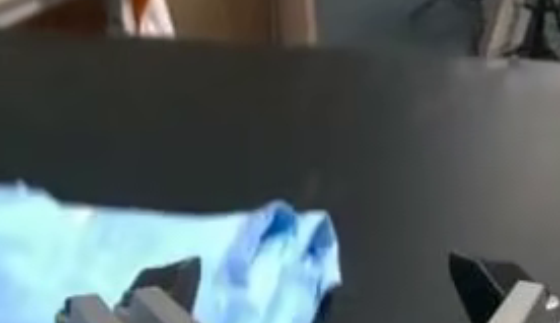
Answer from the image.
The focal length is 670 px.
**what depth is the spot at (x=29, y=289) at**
30.3 centimeters

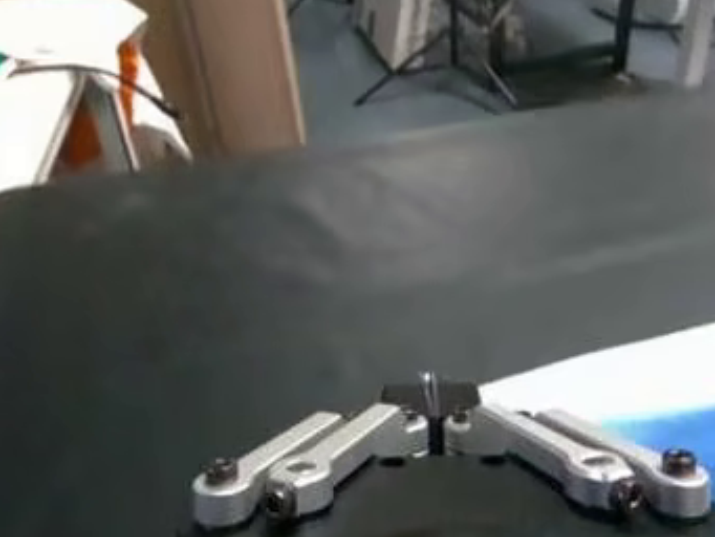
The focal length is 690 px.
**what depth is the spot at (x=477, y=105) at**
232.7 centimeters

